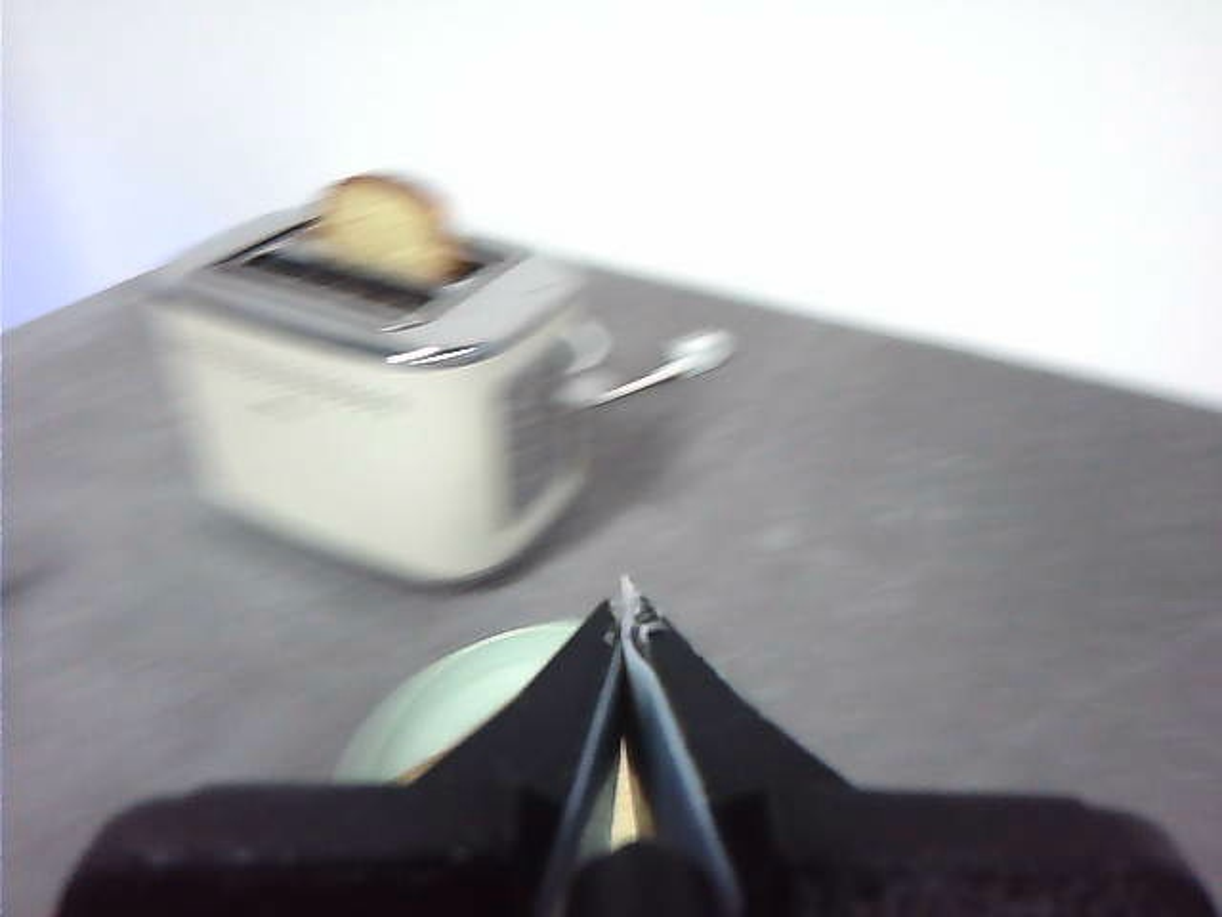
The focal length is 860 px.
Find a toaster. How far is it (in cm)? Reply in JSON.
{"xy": [384, 421], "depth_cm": 47.5}
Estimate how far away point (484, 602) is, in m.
0.546
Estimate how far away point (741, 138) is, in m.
0.814
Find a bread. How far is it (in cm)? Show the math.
Pixel: (379, 224)
Endpoints: (381, 272), (405, 182)
Apparent size = sqrt((405 - 381)**2 + (272 - 182)**2) = 93 px
Actual size ~ 5.8 cm
Distance from the camera = focal length * actual size / apparent size = 860 * 5.8 / 93 = 53.6 cm
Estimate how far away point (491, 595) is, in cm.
55.3
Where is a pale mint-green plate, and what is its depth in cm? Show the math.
Pixel: (447, 698)
Endpoints: (336, 775), (567, 621)
Apparent size = sqrt((567 - 336)**2 + (775 - 621)**2) = 278 px
Actual size ~ 14.7 cm
Distance from the camera = focal length * actual size / apparent size = 860 * 14.7 / 278 = 45.5 cm
